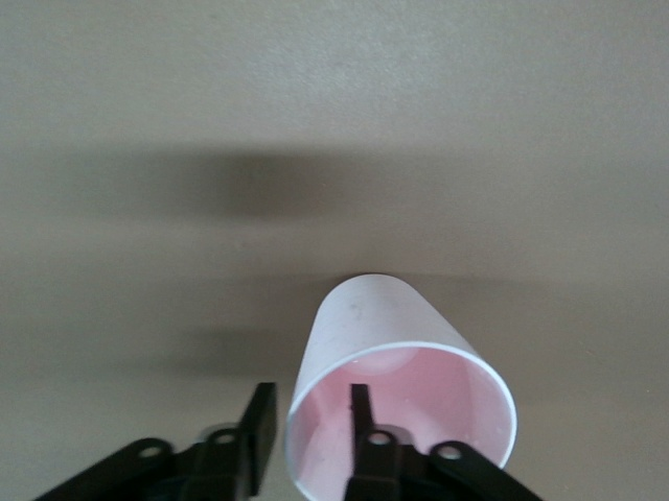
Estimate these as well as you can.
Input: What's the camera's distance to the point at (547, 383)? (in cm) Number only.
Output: 22.7
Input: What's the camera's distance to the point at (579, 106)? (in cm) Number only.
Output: 18.0
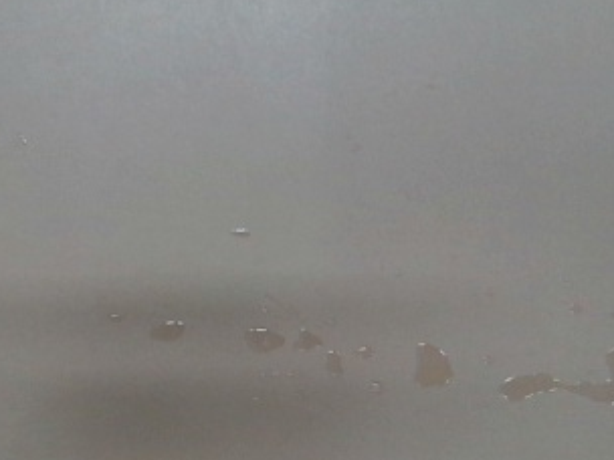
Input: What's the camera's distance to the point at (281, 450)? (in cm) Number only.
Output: 63.1
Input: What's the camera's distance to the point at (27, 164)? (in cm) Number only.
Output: 57.5
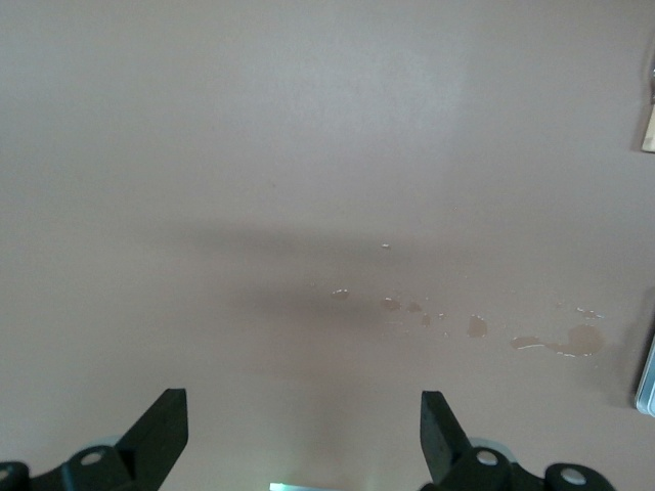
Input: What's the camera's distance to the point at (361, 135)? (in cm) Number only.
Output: 52.7
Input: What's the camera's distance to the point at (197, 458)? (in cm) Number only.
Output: 64.8
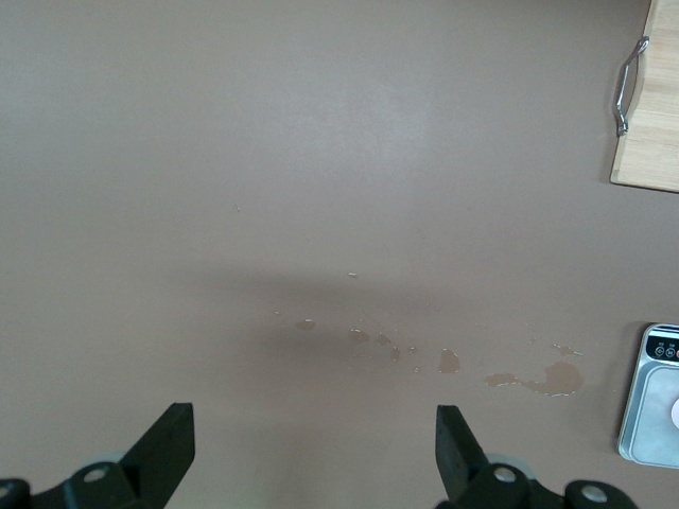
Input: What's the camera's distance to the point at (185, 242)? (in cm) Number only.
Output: 56.2
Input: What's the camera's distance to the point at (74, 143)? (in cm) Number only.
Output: 54.4
